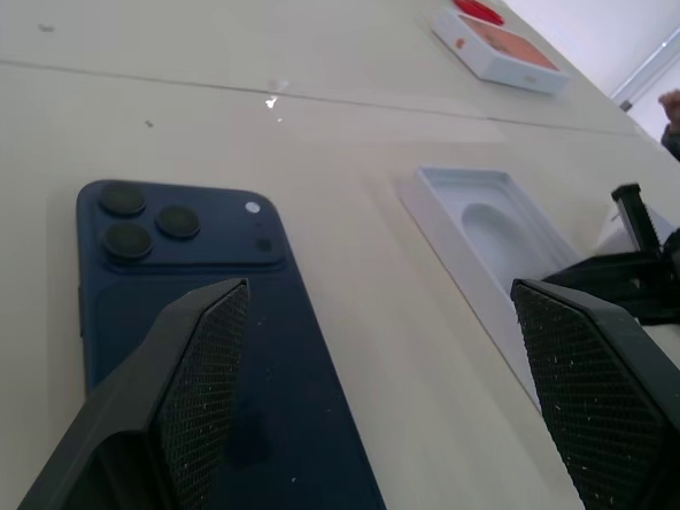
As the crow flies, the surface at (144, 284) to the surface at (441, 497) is 4.9 inches.
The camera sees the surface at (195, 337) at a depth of 2.9 inches.
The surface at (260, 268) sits 6.7 inches from the camera.
